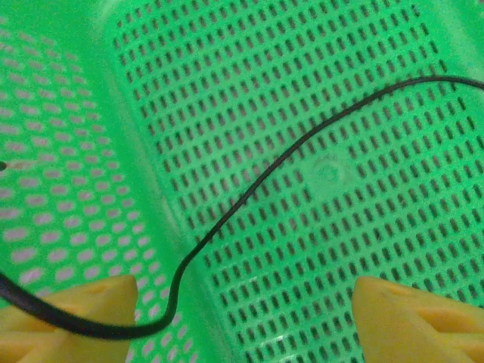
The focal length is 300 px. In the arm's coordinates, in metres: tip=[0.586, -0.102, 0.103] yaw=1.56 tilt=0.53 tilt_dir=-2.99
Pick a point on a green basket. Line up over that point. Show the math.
Green basket: pixel (147, 109)
Spot straight below the gripper: (258, 251)
Error right in the picture ≈ -0.065 m
Error up in the picture ≈ 0.081 m
Picture right, in the arm's axes = (cos(yaw), sin(yaw)) = (cos(1.56), sin(1.56)) = (0.011, 1.000)
Picture up, in the arm's axes = (-sin(yaw), cos(yaw)) = (-1.000, 0.011)
Move = error right · picture right + error up · picture up = -0.065 · (0.011, 1.000) + 0.081 · (-1.000, 0.011) = (-0.082, -0.064) m
New position = tip + move = (0.586, -0.102) + (-0.082, -0.064) = (0.504, -0.166) m
Distance to move = √((-0.082)² + (-0.064)²) = 0.104 m
Lined up before moving (within 0.02 m)? 0.104 ≥ 0.02, so no
